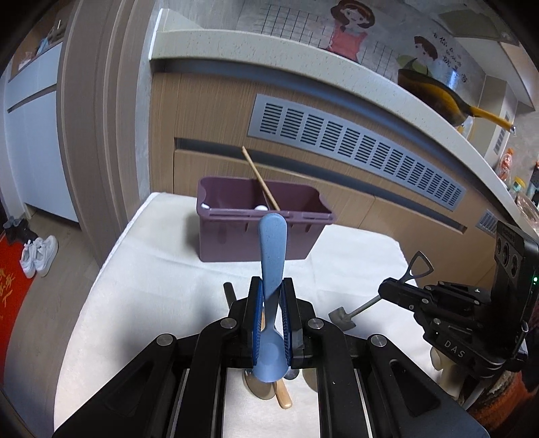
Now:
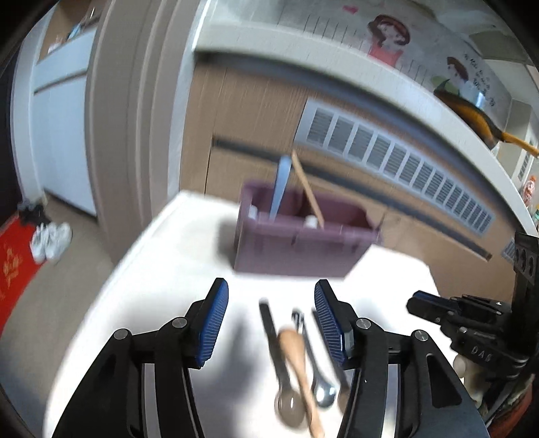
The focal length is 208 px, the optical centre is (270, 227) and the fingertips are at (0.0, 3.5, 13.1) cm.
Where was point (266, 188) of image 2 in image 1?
[221, 182]
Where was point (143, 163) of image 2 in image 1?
[113, 171]
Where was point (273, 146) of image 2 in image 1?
[229, 140]
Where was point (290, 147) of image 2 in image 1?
[245, 139]
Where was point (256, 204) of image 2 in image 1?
[210, 197]
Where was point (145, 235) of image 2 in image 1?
[121, 236]
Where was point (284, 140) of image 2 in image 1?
[239, 133]
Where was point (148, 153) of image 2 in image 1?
[117, 161]
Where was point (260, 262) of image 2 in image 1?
[223, 250]
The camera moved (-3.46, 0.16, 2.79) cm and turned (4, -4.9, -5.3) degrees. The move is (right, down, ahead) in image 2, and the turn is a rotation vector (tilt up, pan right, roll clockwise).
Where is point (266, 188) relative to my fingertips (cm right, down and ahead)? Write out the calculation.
Same point in image 1: (221, 182)
Lens distortion: small
With the camera's turn undone = (221, 182) rotated by (-4, 4.9, 5.3) degrees = (243, 194)
Shift in x = 243 - 266 = -23 px
Pixels from centre = 243 - 270 = -27 px
Depth = (focal length * move right - pixels from centre * move ahead) / shift = (208 * (-3.46) - (-27) * 2.79) / (-23) = (-719.68 - (-75.33)) / (-23) = -644.35 / (-23) = 28.0 cm
Right of the camera = (x - centre x) * depth / focal length = (266 - 270) * 28.0 / 208 = -0.5 cm
Down from the camera = (y - centre y) * depth / focal length = (188 - 227) * 28.0 / 208 = -5.2 cm
From the fingertips = (right, down, depth) - fingertips = (-0.5, -5.2, 28.0) - (0.0, 3.5, 13.1) = (-0.5, -8.7, 14.9) cm
Between the fingers? no
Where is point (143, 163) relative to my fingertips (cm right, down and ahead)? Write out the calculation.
Same point in image 1: (113, 171)
Lens distortion: too large to triangulate
Estimated depth ~ 25.1 cm
Right of the camera ~ -18.5 cm
Down from the camera ~ -9.4 cm
From the fingertips = (right, down, depth) - fingertips = (-18.5, -9.4, 25.1) - (0.0, 3.5, 13.1) = (-18.5, -12.9, 12.0) cm
Between the fingers? no
